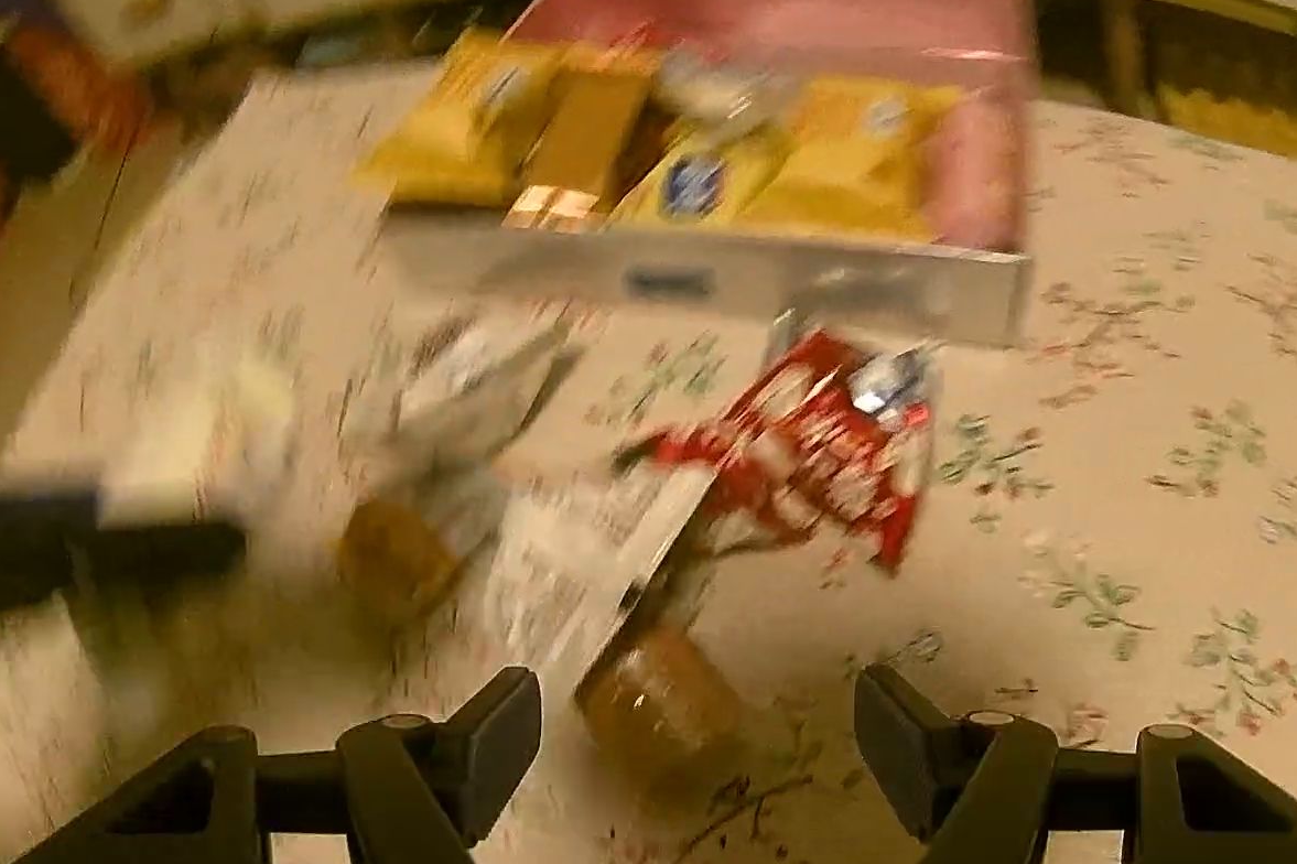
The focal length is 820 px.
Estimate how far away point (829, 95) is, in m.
0.293
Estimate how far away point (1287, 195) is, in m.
0.290
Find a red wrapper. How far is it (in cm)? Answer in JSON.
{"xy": [798, 457], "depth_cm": 24.4}
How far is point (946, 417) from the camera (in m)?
0.270
